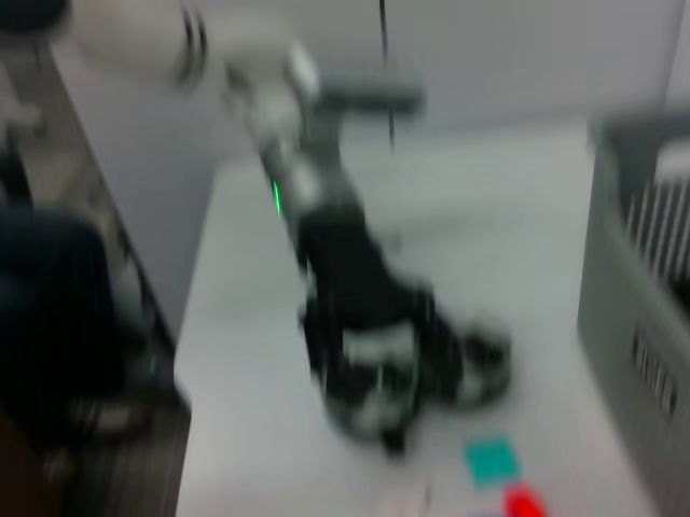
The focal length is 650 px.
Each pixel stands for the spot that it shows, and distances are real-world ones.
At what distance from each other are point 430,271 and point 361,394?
0.641 feet

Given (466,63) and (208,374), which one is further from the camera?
(466,63)

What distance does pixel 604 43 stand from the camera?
0.800 m

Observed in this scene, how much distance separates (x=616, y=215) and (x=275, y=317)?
299 mm

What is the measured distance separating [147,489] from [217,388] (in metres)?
0.983

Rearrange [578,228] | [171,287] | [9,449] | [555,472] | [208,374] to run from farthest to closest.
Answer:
[9,449], [171,287], [578,228], [208,374], [555,472]

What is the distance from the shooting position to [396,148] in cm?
79.1

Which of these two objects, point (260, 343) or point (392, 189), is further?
point (392, 189)

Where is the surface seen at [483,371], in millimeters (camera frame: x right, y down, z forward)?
(97, 81, 480)

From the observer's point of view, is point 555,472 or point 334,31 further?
point 334,31

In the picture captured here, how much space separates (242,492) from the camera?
1.499ft

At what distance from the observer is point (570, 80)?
0.827m

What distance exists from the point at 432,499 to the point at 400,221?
1.023 feet

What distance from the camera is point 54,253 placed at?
52.00 inches

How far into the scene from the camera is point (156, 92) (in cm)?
81.0

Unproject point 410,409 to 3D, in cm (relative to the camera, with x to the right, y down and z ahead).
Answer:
(4.1, 10.5, 46.0)

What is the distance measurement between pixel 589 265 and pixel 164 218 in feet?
2.084

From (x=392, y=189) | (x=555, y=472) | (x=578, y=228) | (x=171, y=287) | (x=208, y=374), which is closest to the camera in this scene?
(x=555, y=472)

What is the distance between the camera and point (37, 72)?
132.54 inches

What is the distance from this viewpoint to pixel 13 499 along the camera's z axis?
118.2cm

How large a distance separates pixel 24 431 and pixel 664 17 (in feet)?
4.408

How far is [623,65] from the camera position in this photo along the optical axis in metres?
0.820

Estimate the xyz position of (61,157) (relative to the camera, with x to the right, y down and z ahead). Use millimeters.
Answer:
(-1142, -409, 2596)
